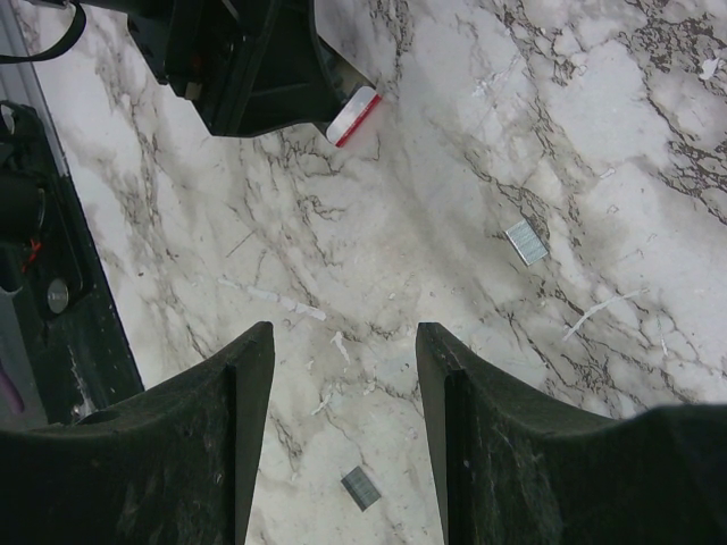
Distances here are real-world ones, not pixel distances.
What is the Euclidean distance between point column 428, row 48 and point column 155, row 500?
About 25.2 centimeters, straight-line.
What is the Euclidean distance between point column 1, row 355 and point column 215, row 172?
About 31.4 centimeters, straight-line.
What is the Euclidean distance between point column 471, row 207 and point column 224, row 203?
About 17.3 centimeters, straight-line.
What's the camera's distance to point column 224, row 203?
Estimated at 31.2 centimeters.
